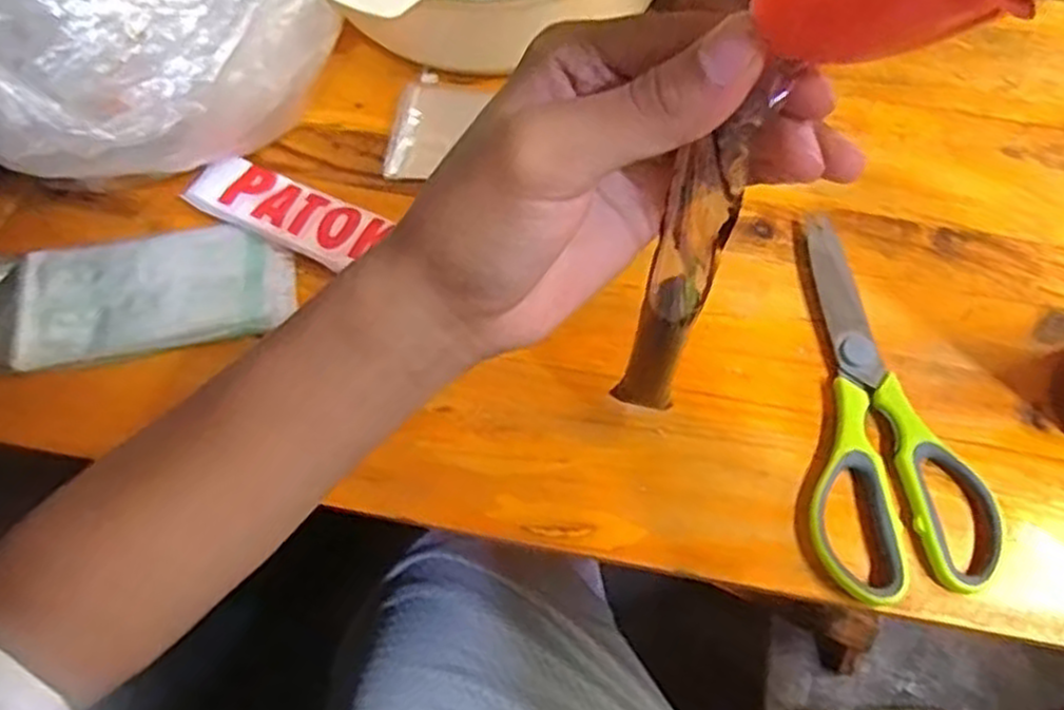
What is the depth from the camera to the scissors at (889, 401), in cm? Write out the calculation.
Edge pixels: (800, 223), (999, 559)
Physical size across the line of sight ≈ 19.4 cm
Size in pixels = √((999 - 800)² + (559 - 223)²) = 391 px
Focal length ≈ 810 px
Depth = focal length × physical size / size in pixels = 810 × 19.4 / 391 = 40.2 cm
